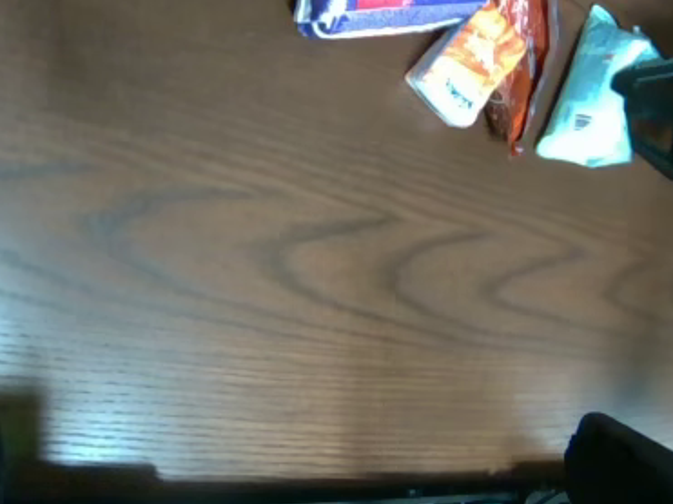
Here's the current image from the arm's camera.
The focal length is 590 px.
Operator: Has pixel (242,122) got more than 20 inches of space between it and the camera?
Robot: no
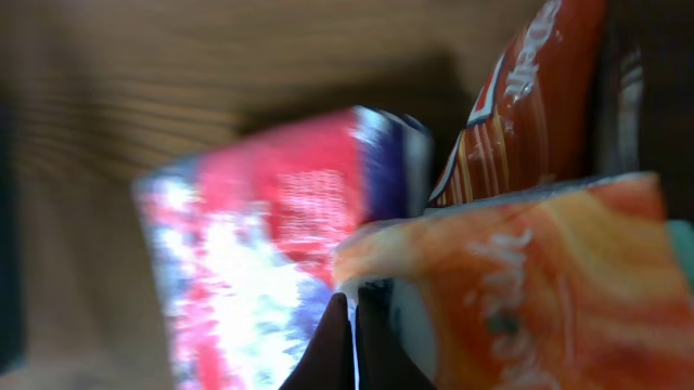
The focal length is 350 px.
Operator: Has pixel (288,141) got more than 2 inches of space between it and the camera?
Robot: yes
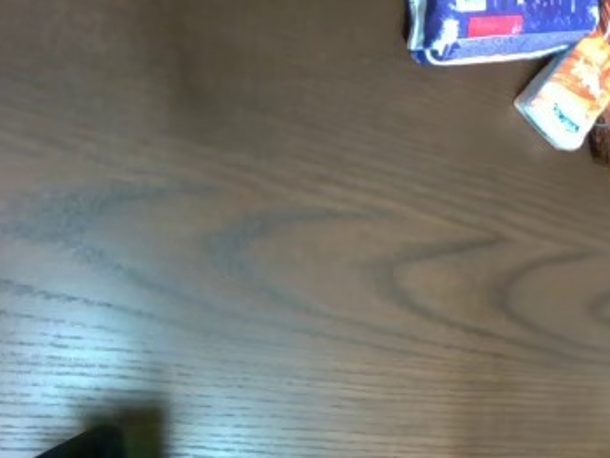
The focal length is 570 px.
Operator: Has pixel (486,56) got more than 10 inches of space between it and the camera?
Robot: yes
